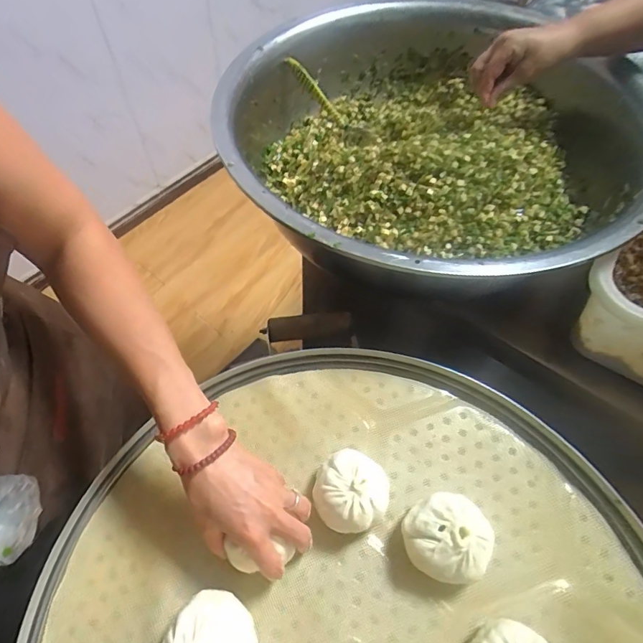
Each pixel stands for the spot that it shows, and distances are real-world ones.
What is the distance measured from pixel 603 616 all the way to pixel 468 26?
2.598 ft

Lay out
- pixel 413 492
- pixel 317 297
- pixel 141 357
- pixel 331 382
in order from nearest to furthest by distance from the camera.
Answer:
pixel 141 357 < pixel 413 492 < pixel 331 382 < pixel 317 297

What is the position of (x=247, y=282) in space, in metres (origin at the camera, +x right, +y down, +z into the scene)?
(-0.295, -0.155, 1.663)

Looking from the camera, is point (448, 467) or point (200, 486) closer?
point (200, 486)

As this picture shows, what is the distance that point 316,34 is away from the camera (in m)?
0.75

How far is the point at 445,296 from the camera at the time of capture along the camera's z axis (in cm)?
53.9

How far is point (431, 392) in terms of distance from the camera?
1.595ft

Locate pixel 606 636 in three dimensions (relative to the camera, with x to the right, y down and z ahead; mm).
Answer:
(233, 260, 385)

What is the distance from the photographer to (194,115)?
1655 millimetres

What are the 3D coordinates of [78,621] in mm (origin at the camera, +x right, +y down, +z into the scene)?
(-218, 268, 372)

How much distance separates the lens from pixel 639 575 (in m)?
0.41

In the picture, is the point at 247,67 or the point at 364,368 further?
the point at 247,67

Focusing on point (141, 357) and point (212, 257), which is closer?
point (141, 357)

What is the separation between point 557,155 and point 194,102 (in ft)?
4.64

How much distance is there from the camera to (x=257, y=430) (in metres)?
0.46

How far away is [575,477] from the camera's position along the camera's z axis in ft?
1.44

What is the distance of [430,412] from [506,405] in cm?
7.6

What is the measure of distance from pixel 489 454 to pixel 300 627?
0.24 m

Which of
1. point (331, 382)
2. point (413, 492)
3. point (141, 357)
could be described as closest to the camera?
point (141, 357)

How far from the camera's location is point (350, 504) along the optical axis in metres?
0.38

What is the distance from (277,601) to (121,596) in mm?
142

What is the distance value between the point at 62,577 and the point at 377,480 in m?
0.30

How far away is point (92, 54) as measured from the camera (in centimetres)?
129.7
